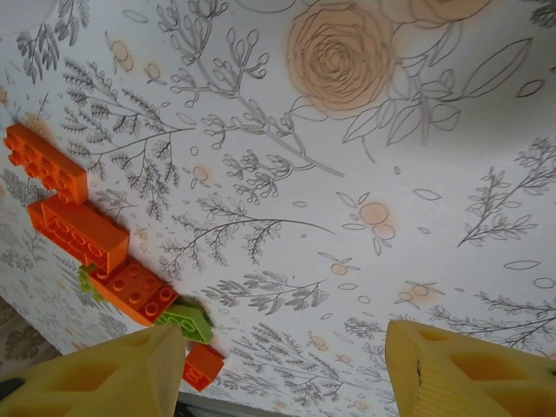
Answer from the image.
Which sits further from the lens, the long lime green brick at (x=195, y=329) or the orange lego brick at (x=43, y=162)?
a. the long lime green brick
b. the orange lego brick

a.

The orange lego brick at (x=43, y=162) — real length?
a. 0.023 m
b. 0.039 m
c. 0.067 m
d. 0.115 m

c.

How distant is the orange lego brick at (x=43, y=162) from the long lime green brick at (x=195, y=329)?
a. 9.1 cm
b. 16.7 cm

b.

